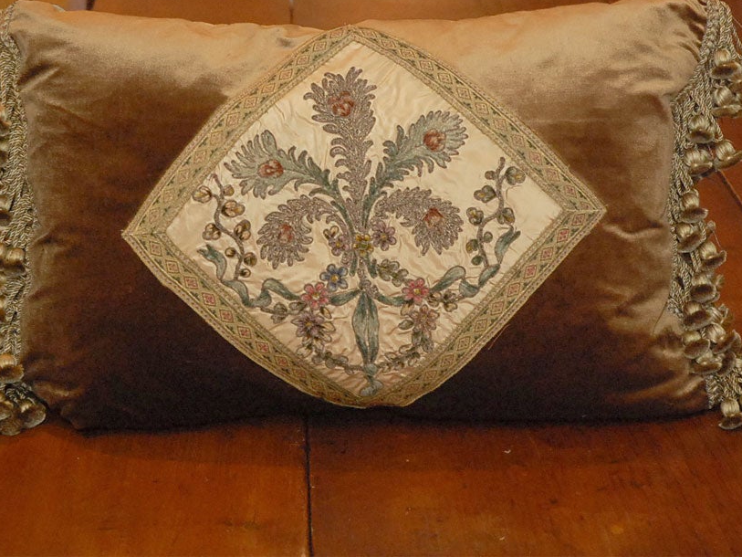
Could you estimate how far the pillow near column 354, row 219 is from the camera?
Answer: 109.6 centimeters
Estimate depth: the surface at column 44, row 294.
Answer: 113.5 centimeters
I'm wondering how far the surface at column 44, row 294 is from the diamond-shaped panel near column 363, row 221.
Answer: 25.1 centimeters
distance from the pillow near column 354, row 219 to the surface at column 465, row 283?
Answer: 9.6 centimeters
